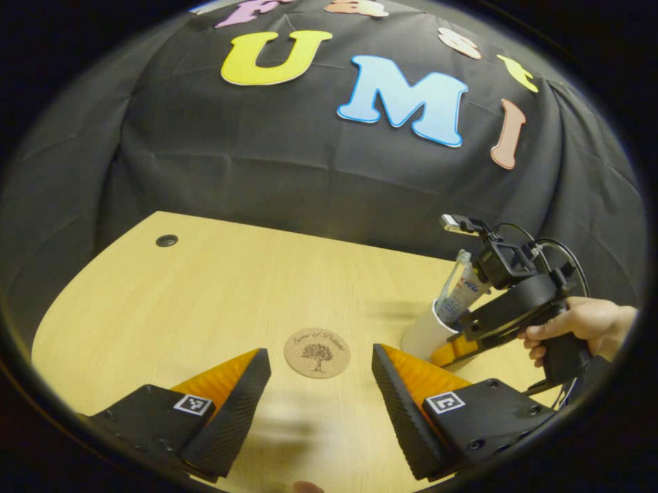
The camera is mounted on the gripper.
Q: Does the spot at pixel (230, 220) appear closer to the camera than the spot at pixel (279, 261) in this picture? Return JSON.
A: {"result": false}
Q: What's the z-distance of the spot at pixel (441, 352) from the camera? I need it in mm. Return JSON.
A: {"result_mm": 252}
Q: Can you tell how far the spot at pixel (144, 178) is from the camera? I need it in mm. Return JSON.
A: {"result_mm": 573}
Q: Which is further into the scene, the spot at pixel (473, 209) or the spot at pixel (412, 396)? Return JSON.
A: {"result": "spot at pixel (473, 209)"}
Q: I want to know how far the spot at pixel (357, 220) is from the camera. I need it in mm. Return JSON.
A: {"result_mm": 735}
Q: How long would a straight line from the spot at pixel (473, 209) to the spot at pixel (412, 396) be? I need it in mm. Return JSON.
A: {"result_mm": 828}
